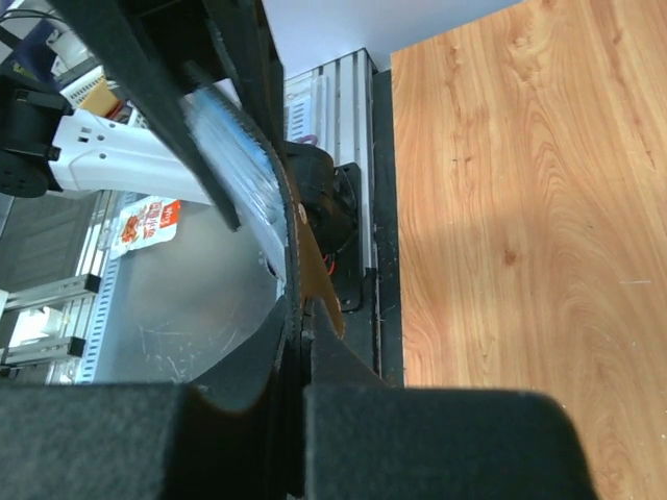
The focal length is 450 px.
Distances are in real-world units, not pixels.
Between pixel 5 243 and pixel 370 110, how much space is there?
10.324 feet

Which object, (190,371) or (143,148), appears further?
(190,371)

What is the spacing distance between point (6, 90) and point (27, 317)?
59.9 cm

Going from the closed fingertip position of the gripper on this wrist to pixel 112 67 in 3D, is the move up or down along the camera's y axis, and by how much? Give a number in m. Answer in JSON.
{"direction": "up", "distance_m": 0.082}

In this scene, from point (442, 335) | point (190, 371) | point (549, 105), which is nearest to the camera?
point (442, 335)

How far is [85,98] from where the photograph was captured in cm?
83.0

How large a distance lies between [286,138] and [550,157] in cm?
37.0

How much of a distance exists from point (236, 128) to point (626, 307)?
0.375 m

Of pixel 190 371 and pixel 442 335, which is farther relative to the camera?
pixel 190 371

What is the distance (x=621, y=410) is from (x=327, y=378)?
1.225ft

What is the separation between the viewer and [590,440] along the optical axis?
0.359 meters

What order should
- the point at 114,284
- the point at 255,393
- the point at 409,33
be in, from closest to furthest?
the point at 255,393 → the point at 409,33 → the point at 114,284

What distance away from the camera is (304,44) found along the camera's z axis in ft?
2.198

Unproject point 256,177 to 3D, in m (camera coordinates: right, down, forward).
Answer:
(-0.024, -0.023, 0.142)

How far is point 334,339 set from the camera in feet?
0.338

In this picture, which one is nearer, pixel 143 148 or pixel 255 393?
pixel 255 393

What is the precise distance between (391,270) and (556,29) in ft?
1.120

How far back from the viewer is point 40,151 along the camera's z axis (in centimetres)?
37.5

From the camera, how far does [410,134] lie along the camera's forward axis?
1.864 feet

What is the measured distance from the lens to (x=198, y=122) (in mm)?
159

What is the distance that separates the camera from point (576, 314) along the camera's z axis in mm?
399

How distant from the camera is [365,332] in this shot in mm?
488

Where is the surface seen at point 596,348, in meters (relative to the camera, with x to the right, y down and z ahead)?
(0.221, 0.083, 0.382)

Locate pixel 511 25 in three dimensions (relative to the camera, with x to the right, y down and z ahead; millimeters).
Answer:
(221, -280, 560)

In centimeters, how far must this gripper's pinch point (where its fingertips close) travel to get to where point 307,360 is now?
5.8

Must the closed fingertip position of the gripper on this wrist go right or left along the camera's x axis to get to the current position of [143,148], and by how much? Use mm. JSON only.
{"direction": "left", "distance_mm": 165}

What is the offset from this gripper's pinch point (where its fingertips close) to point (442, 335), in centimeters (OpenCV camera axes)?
(11.8, 6.6, 29.9)
